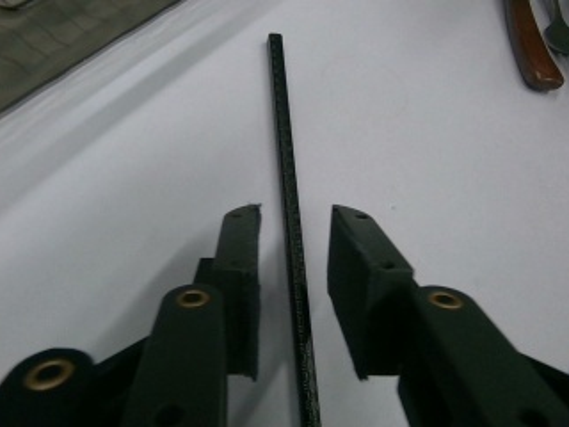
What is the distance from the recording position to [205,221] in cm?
12.7

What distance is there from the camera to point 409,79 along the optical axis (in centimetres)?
18.0

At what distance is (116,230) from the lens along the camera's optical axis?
12.0 centimetres

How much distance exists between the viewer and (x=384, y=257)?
77 millimetres

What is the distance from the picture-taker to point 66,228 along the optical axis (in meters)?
0.117

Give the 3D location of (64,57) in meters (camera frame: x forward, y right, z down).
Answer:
(0.137, -0.081, -0.058)

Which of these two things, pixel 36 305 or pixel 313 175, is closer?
pixel 36 305

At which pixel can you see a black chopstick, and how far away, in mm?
[288,150], 145 mm

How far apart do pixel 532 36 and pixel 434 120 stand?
84 millimetres

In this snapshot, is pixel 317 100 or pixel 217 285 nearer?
pixel 217 285

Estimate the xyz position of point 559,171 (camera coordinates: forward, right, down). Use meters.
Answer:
(0.169, 0.115, -0.018)

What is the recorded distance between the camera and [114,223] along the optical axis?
12.1 centimetres

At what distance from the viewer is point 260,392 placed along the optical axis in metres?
0.106

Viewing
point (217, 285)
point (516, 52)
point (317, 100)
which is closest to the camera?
point (217, 285)

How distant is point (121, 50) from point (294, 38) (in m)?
0.077

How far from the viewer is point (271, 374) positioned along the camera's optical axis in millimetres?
109

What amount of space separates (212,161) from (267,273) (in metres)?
0.046

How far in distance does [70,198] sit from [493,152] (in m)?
0.165
